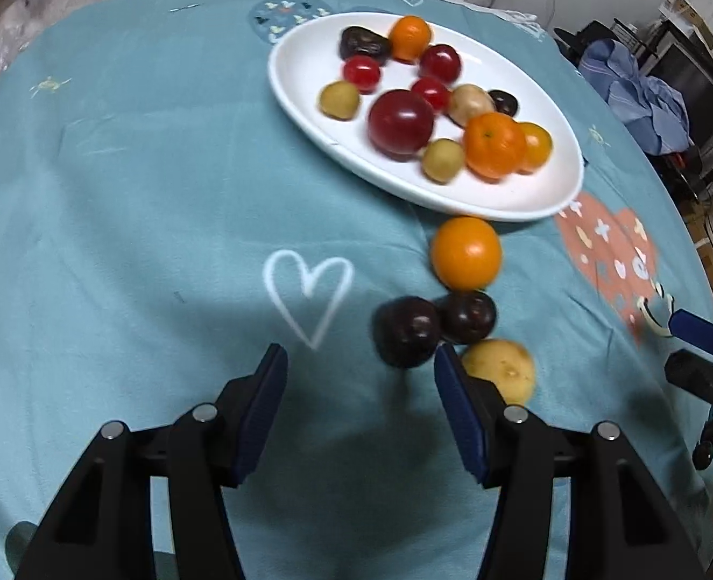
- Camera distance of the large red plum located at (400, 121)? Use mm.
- 167 mm
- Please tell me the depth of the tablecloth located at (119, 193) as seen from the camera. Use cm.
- 15.2 cm
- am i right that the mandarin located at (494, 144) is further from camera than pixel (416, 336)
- yep
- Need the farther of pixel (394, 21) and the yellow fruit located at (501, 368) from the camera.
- pixel (394, 21)
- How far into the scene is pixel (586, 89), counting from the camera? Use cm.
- 32.9 cm
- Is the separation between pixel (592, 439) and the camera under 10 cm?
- yep
